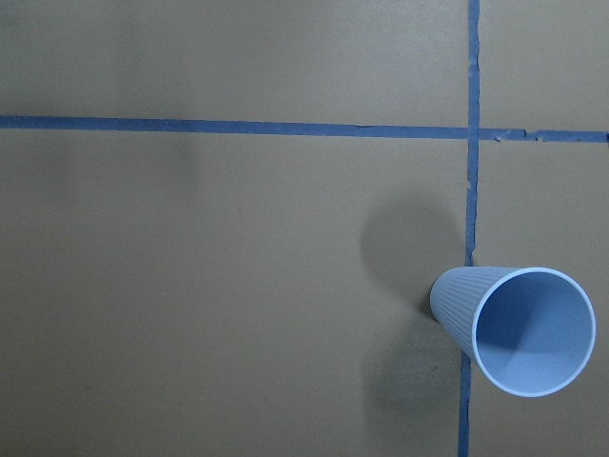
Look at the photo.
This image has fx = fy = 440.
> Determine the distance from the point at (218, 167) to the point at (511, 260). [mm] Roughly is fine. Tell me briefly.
As the crow flies, the point at (218, 167) to the point at (511, 260) is 265mm.
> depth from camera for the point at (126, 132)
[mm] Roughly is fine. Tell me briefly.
The camera is separated from the point at (126, 132) by 354mm.
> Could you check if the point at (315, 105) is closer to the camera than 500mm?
Yep.
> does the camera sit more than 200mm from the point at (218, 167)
Yep.
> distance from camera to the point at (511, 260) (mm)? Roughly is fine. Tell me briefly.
The estimated depth of the point at (511, 260) from the camera is 388mm.
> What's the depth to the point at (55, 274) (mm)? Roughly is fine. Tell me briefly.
Along the camera's viewing axis, the point at (55, 274) is 353mm out.
